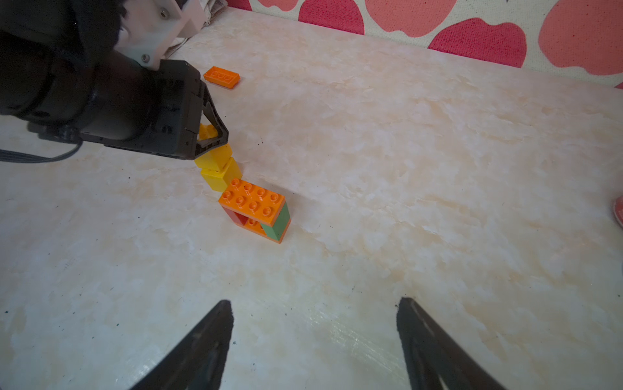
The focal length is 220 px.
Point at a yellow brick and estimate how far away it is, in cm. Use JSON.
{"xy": [219, 179], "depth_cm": 25.6}
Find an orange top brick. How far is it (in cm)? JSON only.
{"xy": [219, 76], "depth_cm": 42.8}
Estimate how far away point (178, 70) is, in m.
0.151
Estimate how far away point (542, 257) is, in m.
0.247
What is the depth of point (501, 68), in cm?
43.4
